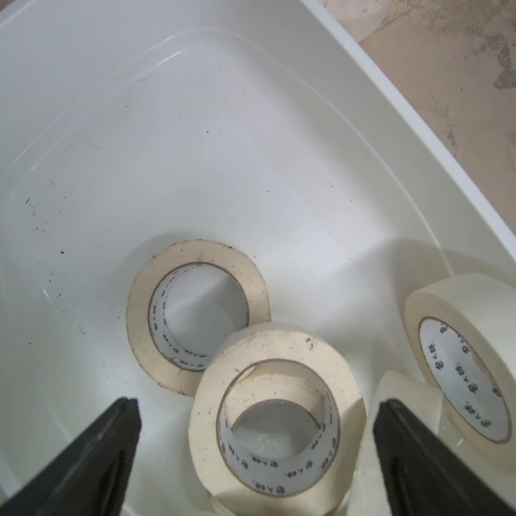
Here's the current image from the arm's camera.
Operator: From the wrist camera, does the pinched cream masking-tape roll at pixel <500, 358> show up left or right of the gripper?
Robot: Right, I think.
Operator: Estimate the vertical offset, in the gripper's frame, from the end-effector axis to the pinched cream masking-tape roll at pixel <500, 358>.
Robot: Go 29 millimetres down.
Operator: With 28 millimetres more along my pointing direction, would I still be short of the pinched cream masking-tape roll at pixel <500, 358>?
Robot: Yes
